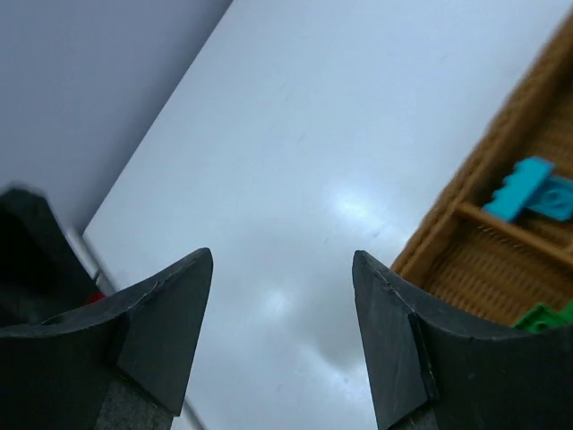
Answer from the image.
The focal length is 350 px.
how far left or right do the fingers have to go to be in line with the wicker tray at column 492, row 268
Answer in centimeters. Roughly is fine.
About 19 cm to the right.
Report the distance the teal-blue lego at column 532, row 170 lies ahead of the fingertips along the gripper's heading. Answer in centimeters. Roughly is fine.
14 cm forward.
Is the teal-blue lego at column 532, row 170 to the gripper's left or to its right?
Right, I think.
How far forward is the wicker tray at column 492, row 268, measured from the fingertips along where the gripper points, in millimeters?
89 mm or so.
